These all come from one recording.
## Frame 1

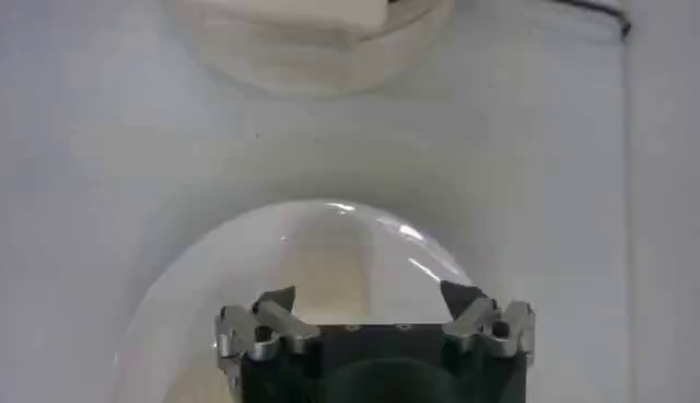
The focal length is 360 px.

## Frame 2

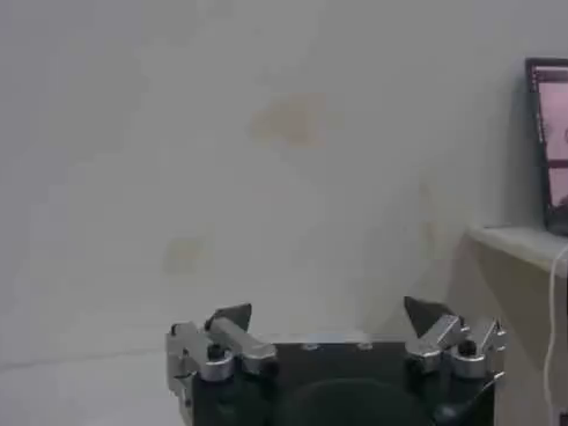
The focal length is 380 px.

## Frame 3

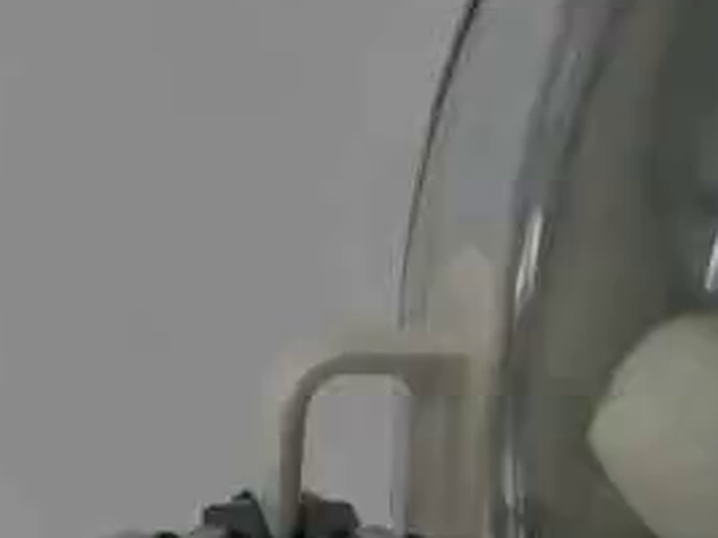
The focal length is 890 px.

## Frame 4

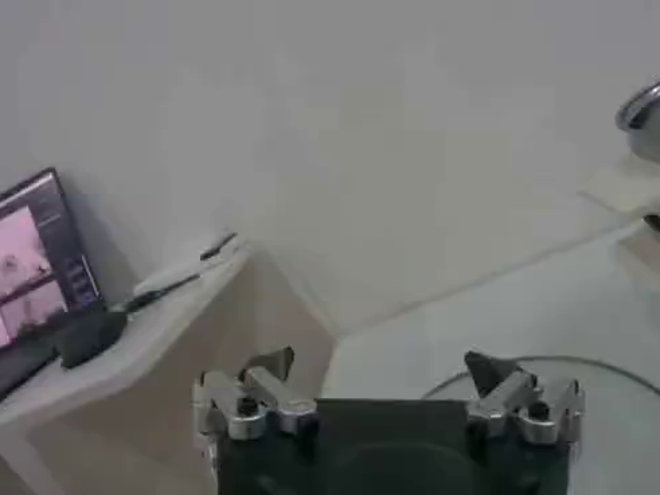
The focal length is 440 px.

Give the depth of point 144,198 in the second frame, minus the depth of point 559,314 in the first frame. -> 19.0 cm
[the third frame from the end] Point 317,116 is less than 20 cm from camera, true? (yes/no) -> no
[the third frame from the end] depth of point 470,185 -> 59.7 cm
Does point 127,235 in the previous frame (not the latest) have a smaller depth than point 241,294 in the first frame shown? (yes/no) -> no
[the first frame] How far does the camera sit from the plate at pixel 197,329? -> 28.6 cm
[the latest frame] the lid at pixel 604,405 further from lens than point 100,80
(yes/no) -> no
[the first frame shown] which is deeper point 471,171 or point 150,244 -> point 471,171
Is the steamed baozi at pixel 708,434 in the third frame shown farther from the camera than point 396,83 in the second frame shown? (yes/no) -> no
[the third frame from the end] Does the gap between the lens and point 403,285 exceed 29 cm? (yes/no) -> yes
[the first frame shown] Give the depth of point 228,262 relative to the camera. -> 28.7 cm
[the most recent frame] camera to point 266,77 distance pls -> 63.5 cm
